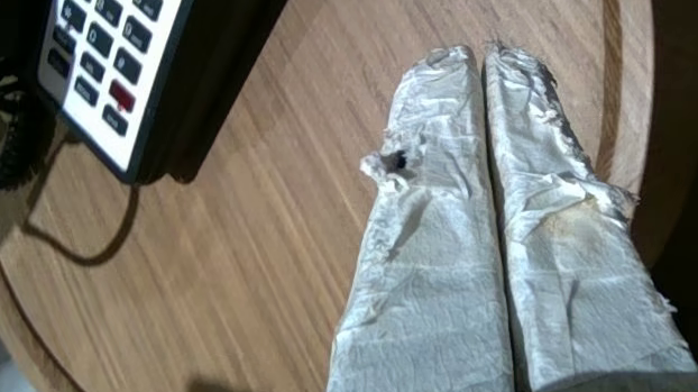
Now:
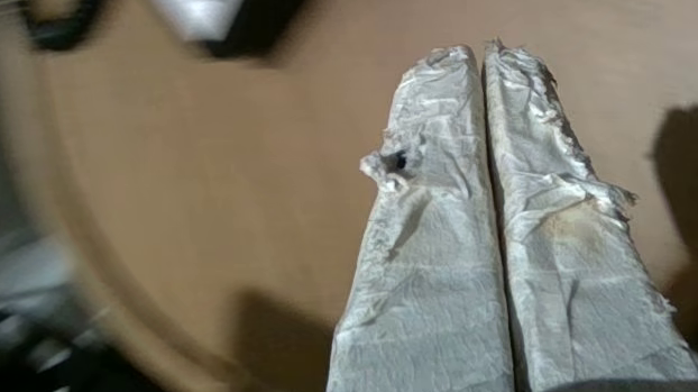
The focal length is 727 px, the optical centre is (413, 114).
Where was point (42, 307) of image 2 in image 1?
out of view
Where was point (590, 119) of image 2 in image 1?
hidden
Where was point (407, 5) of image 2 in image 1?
[291, 115]
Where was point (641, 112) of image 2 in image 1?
hidden
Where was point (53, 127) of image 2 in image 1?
out of view
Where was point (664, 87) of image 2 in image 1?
hidden
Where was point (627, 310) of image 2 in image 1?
on the gripper
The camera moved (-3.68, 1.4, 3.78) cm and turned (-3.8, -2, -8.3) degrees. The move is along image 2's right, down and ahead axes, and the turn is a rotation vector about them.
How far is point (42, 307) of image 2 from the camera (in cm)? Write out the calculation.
Match in image 1: out of view, so can't triangulate
Depth ≈ 62.7 cm
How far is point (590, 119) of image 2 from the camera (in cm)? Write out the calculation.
Match in image 1: hidden, so can't triangulate
Depth ≈ 23.5 cm
